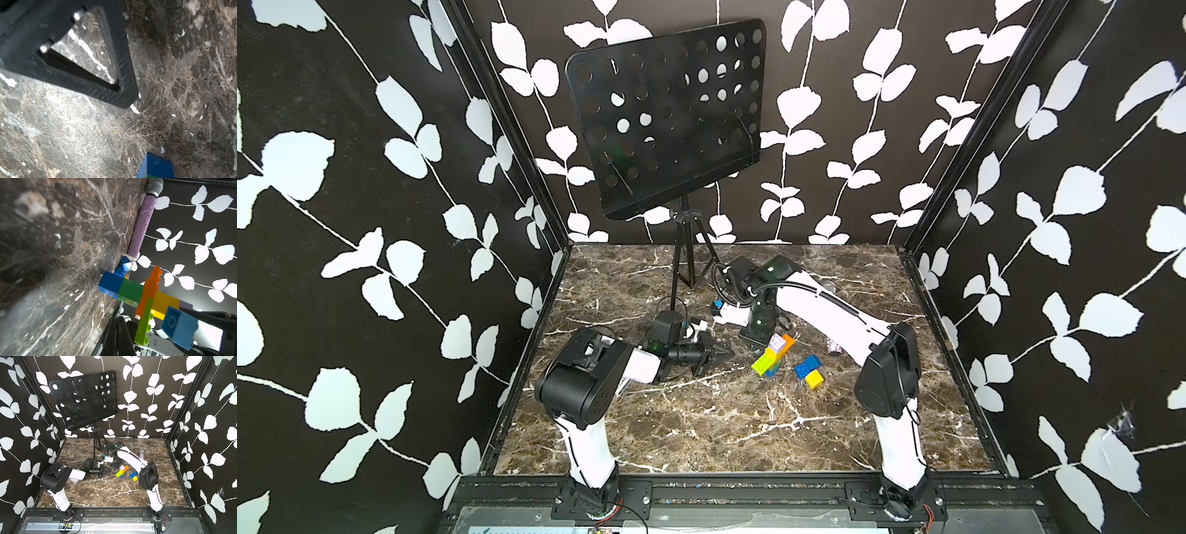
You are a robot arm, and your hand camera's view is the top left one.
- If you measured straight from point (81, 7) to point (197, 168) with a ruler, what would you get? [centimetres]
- roughly 19.7 cm
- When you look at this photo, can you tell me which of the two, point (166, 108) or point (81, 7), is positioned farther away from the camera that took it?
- point (166, 108)
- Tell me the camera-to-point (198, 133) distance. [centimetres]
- roughly 19.8 cm
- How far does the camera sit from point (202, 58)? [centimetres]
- roughly 18.2 cm
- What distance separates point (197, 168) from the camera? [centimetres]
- roughly 20.6 cm
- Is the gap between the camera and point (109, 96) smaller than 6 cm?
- nope
